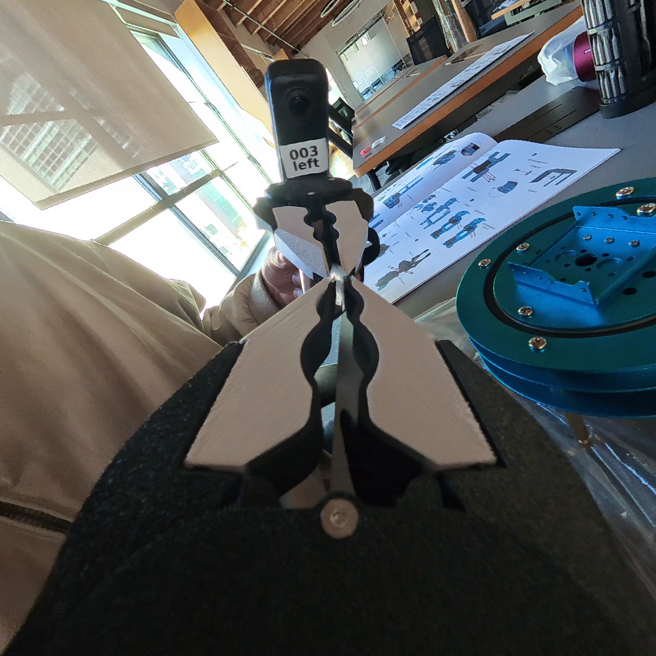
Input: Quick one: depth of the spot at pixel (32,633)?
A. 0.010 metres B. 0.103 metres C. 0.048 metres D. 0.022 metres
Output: C
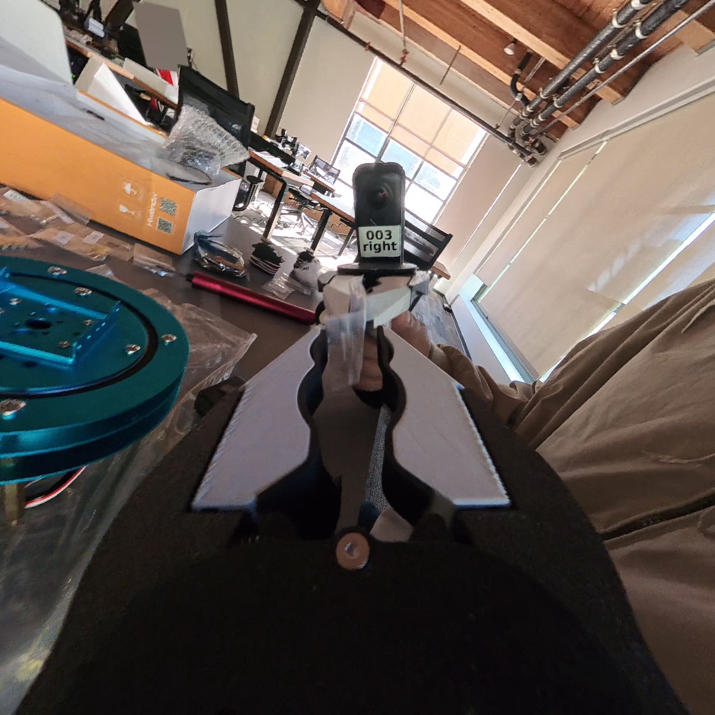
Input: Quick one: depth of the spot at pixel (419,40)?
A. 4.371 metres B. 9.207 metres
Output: A
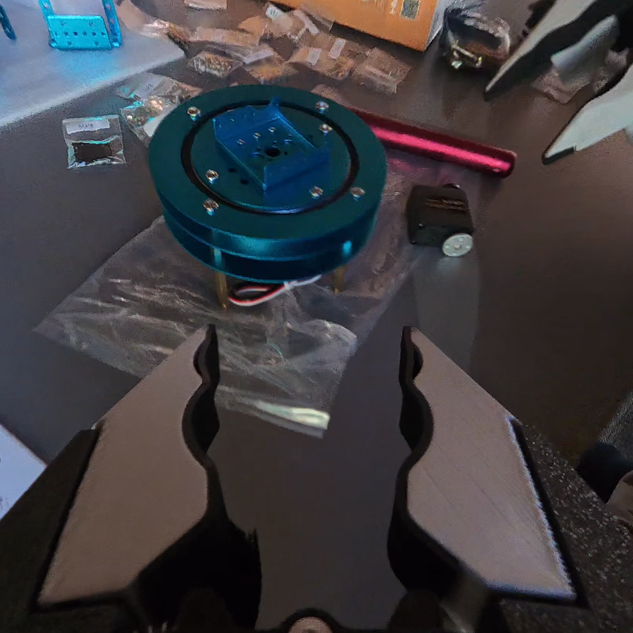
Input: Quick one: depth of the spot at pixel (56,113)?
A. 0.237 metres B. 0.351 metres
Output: B
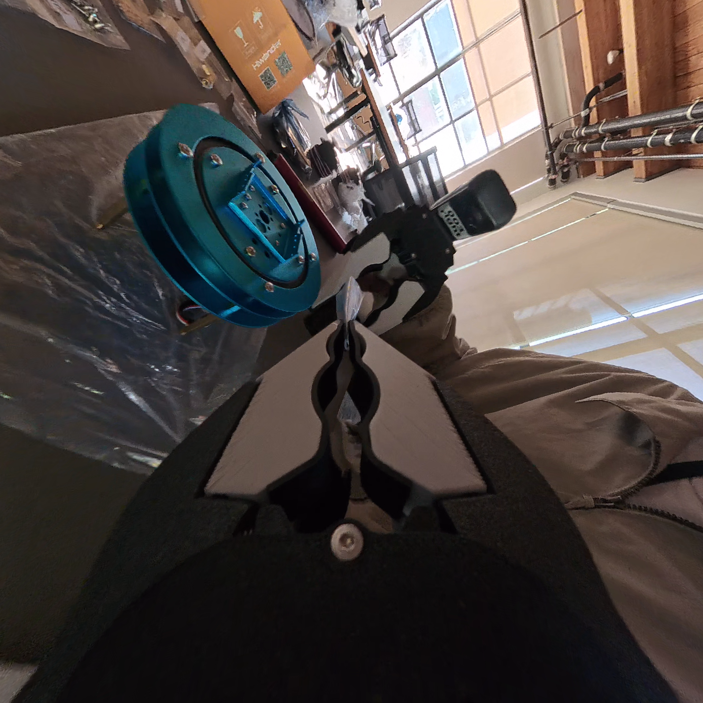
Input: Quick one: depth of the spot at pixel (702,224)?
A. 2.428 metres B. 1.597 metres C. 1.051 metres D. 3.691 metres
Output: A
